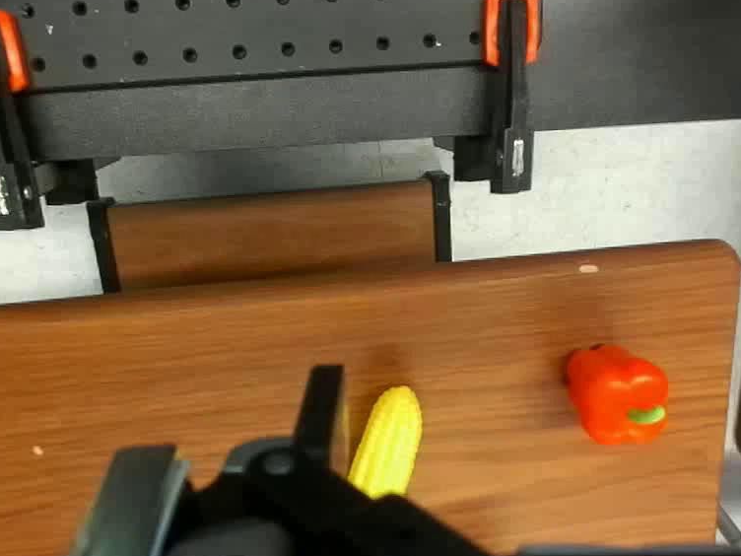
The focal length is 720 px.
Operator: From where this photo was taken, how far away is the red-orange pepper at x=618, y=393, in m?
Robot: 0.382
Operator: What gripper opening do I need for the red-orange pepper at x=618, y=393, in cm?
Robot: 5.4
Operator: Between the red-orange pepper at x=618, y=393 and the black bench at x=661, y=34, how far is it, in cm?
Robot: 22.3
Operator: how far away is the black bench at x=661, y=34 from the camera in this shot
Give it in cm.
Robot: 43.8
